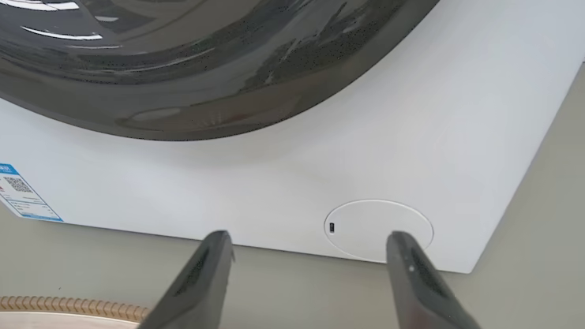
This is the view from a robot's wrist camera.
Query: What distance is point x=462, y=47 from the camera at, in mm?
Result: That's 245 mm.
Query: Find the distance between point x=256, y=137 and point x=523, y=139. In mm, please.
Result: Approximately 205 mm.
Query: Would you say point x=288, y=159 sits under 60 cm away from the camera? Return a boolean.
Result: True
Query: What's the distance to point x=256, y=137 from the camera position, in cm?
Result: About 32.9 cm.
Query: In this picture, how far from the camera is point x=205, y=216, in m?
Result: It's roughly 0.431 m from the lens.
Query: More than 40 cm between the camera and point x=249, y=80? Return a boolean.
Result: False
